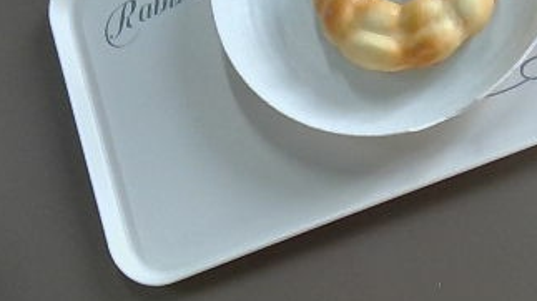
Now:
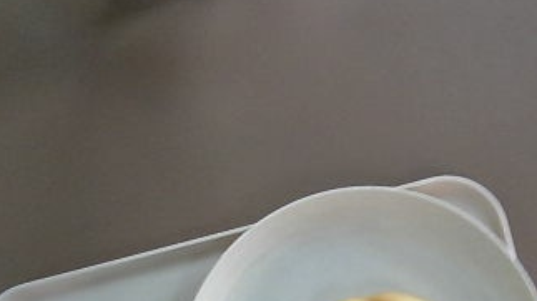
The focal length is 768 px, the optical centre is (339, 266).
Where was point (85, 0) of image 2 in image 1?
out of view
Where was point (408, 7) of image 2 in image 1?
out of view
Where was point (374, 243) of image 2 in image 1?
out of view
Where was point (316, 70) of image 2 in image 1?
out of view
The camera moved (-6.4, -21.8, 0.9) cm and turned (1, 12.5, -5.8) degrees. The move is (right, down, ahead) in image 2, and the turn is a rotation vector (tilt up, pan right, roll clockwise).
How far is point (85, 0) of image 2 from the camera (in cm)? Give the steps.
In image 1: out of view, so can't triangulate
Depth by eye ≈ 46.3 cm
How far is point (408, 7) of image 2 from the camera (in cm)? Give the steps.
In image 1: out of view, so can't triangulate
Depth by eye ≈ 45.1 cm
